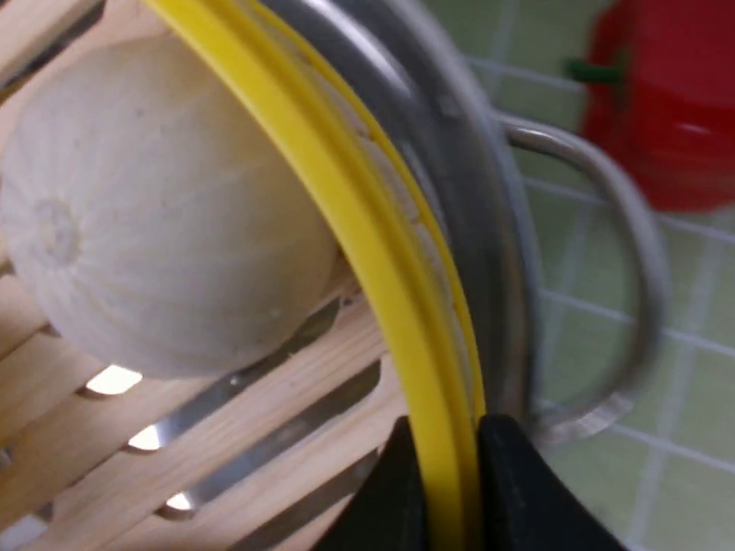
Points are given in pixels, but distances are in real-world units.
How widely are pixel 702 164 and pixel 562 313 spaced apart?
0.077 m

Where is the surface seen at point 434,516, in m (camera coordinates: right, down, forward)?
(0.008, 0.029, 0.083)

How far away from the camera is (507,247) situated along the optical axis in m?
0.187

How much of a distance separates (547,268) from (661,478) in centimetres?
8.7

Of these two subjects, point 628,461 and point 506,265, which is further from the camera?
point 628,461

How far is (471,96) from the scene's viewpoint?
0.597 feet

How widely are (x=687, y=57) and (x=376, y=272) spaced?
0.155 meters

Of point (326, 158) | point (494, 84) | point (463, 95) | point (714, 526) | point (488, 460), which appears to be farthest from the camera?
point (494, 84)

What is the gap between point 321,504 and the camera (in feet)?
0.451

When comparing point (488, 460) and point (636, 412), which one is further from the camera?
point (636, 412)

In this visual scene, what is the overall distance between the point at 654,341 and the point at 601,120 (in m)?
0.100

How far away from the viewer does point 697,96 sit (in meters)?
0.187

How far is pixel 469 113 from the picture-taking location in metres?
0.182

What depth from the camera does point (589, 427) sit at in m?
0.181

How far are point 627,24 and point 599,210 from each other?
6.6 cm

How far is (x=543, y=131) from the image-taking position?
187mm

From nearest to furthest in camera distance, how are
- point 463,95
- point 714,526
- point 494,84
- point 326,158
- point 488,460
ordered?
point 326,158
point 488,460
point 463,95
point 714,526
point 494,84

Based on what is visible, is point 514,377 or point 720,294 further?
point 720,294

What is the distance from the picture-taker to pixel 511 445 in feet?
0.319

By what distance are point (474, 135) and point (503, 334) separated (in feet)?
0.179

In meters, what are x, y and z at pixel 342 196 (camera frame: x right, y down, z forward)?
(-0.003, -0.008, 0.073)

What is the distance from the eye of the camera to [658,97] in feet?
0.632

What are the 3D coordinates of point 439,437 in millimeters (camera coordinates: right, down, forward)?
(8, 18, 78)
